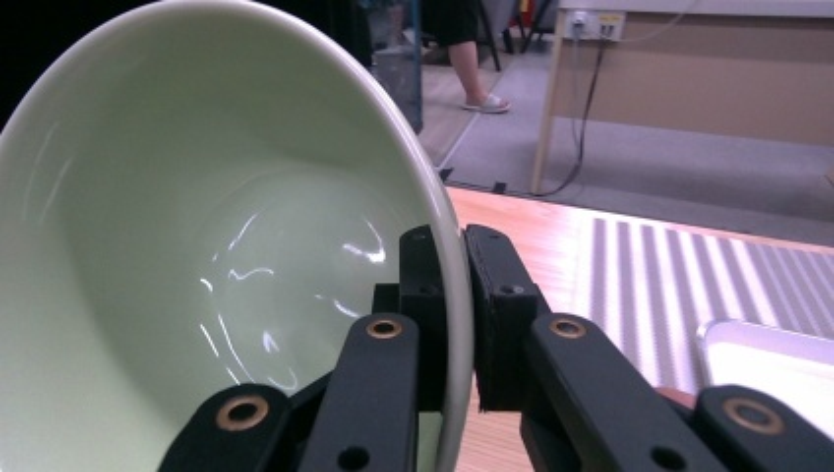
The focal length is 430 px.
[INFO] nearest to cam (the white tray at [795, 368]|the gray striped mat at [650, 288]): The white tray
